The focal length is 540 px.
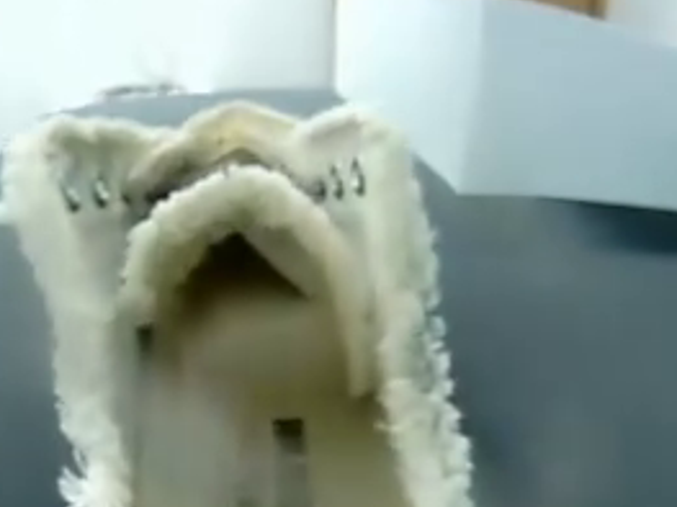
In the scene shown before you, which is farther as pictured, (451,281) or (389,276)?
(451,281)

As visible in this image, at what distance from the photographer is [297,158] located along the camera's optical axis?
0.162 m

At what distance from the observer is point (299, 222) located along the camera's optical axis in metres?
0.120

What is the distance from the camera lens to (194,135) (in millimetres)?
172

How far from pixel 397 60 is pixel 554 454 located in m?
0.377

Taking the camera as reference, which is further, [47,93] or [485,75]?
[47,93]

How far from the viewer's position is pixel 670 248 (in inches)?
13.31

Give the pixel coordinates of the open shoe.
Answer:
[238,281]

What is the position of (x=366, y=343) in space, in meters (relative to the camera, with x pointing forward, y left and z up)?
(0.128, -0.007, -0.021)

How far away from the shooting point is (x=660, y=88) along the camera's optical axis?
0.364 metres

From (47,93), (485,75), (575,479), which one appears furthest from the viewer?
(47,93)

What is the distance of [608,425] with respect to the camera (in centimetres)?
17.6

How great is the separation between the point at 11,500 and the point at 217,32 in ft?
4.707

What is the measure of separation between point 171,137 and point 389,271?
97 millimetres

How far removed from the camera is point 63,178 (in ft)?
0.362

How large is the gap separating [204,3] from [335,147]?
1.403m

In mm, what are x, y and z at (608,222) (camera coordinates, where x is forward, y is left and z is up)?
(363, -195, 31)

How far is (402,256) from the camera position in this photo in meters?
0.107
